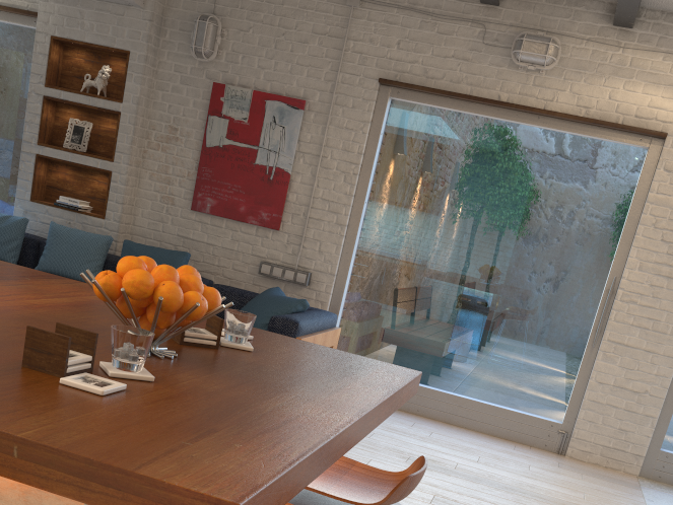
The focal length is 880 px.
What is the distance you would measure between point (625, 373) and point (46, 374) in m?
5.43

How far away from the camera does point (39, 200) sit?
24.5 ft

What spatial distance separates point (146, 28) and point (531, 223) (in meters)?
3.20

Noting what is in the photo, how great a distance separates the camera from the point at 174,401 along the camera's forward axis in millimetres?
1717

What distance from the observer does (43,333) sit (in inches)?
67.2

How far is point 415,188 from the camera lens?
6.90m

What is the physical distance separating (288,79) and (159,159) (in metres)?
1.19

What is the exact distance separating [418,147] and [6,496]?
5515 mm

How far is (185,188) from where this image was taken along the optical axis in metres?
7.25

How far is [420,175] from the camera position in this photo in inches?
272

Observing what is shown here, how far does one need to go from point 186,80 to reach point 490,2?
2.31 m

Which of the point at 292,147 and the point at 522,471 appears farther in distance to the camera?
the point at 292,147

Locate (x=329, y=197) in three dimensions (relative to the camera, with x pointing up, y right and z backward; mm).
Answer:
(397, -56, -6961)

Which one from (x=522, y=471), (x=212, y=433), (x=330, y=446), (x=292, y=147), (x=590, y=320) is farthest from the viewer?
(x=292, y=147)

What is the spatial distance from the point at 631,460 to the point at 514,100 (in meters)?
2.69

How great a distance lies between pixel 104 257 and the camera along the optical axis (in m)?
6.84

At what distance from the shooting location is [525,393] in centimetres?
667

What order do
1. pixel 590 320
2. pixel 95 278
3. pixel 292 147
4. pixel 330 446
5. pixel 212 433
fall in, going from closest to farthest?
pixel 212 433 → pixel 330 446 → pixel 95 278 → pixel 590 320 → pixel 292 147

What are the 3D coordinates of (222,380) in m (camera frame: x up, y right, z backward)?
(-0.29, -0.26, -2.01)

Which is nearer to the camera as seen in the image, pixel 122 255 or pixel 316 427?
pixel 316 427

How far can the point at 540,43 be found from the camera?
646 centimetres

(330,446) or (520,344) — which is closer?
(330,446)

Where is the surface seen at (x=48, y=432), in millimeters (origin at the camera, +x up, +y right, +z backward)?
(-272, -448, -1336)
